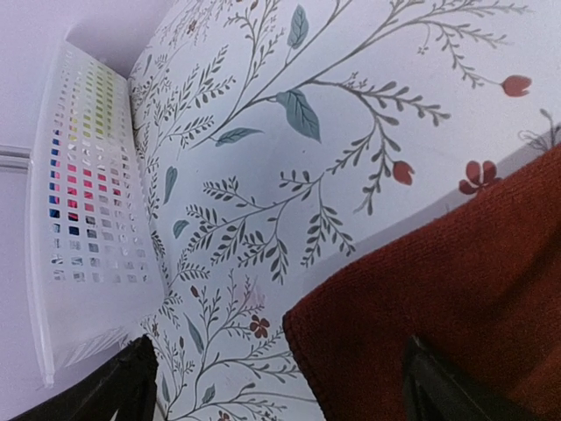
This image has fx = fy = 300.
<question>Order the surface at column 150, row 251 and the surface at column 317, row 34 by distance to the camera: which is closest?
A) the surface at column 317, row 34
B) the surface at column 150, row 251</question>
<answer>A</answer>
<question>So how far away from us is the surface at column 178, row 196 in this picture?
A) 11 centimetres
B) 22 centimetres</question>
<answer>B</answer>
<question>Let me know how far beyond the surface at column 446, row 329 the surface at column 406, row 210 sits along the viewing direction. No need to be exact.</question>
<answer>2 centimetres</answer>
<question>Compare the depth of the surface at column 433, row 65 and the surface at column 200, row 291. Which is farther?
A) the surface at column 433, row 65
B) the surface at column 200, row 291</question>
<answer>B</answer>
